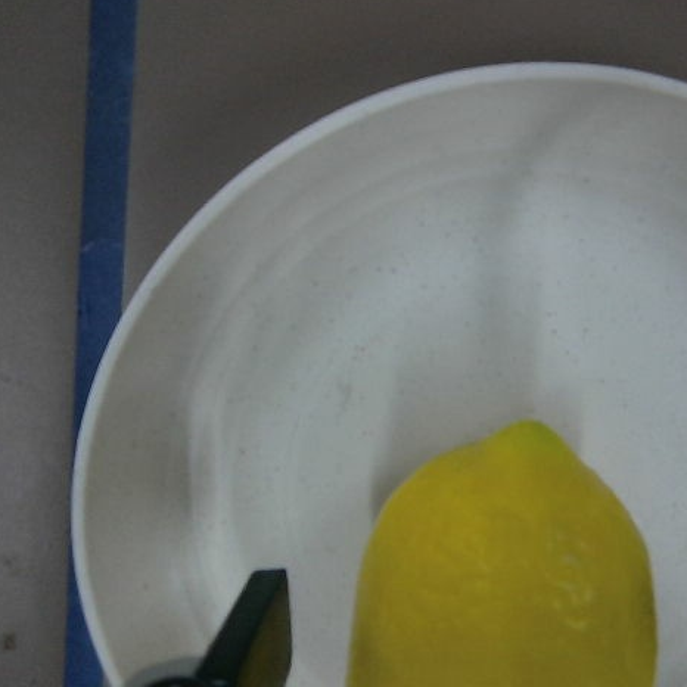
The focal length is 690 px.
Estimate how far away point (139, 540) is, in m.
0.153
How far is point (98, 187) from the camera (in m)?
0.158
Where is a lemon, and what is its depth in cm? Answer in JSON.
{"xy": [506, 571], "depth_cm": 11.8}
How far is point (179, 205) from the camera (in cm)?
15.9
